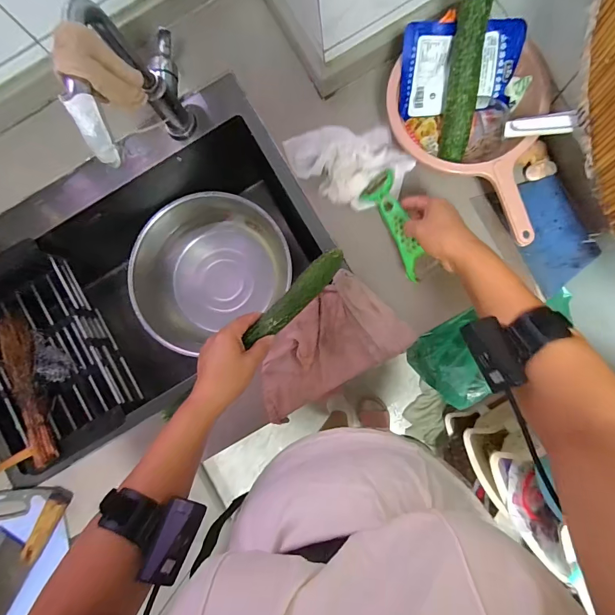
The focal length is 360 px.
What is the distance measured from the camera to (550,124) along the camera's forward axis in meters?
0.453

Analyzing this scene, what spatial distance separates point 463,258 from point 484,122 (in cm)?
30.1

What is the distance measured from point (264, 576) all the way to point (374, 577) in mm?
75

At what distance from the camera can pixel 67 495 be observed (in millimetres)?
596

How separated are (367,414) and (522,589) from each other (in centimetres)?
108.5

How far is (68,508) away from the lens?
23.27 inches

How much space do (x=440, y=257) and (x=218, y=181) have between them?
480 mm

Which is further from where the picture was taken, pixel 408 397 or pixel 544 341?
pixel 408 397

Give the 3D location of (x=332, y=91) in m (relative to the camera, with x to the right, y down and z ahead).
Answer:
(0.044, -0.354, 0.611)

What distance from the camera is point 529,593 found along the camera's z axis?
0.200 meters

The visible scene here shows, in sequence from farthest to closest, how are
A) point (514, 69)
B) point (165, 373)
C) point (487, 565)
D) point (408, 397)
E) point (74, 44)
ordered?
point (408, 397), point (165, 373), point (514, 69), point (74, 44), point (487, 565)

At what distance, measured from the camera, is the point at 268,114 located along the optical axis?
32.60 inches

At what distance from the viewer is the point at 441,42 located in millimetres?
501

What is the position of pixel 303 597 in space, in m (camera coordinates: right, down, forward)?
(-0.002, 0.185, 0.220)

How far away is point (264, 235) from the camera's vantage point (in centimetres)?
78.4

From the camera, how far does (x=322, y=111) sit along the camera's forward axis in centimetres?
85.4

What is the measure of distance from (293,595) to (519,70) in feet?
2.262

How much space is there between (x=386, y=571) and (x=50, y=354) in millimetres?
710

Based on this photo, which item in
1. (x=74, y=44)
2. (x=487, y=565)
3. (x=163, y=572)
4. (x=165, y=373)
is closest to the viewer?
(x=487, y=565)

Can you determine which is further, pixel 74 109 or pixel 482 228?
pixel 482 228

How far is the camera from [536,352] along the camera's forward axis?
1.051 feet

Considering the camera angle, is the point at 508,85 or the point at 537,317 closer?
the point at 537,317

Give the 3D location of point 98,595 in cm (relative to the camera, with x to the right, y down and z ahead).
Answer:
(-17.5, 24.3, 30.0)
